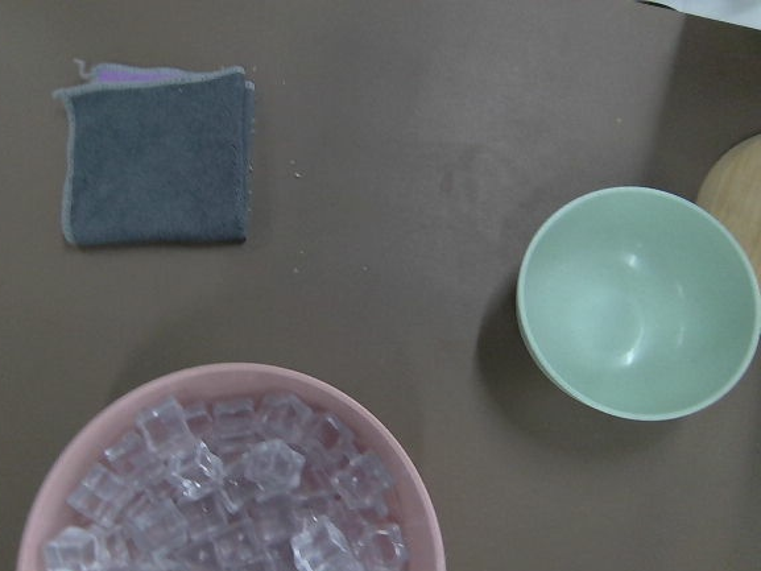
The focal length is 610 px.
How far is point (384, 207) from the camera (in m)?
0.416
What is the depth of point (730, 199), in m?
0.402
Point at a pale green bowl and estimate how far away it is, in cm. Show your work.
Pixel: (639, 302)
Opposite edges: (639, 187), (639, 418)
Apparent span = 418 - 187 = 231 px
True span ≈ 13.3 cm
Depth = focal length * true span / apparent span = 610 * 13.3 / 231 = 35.1 cm
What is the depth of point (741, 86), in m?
0.425
